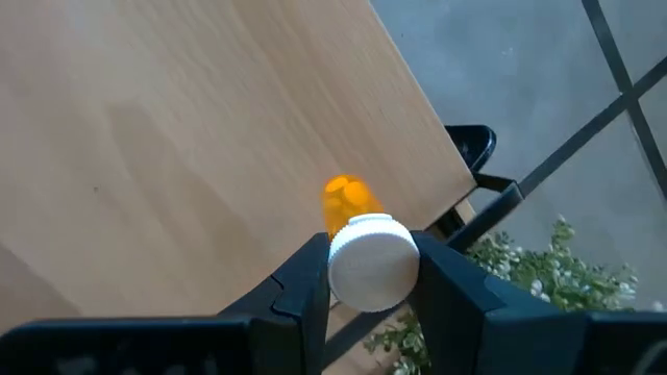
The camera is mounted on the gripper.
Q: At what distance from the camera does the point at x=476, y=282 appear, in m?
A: 0.071 metres
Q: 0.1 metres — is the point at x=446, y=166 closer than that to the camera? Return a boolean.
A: False
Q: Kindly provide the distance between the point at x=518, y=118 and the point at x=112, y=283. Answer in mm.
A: 1493 millimetres
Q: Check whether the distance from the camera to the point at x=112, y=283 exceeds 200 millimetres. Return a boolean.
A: False
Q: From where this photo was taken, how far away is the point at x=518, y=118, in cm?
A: 135.6 centimetres
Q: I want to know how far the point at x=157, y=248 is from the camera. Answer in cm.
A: 15.6 centimetres
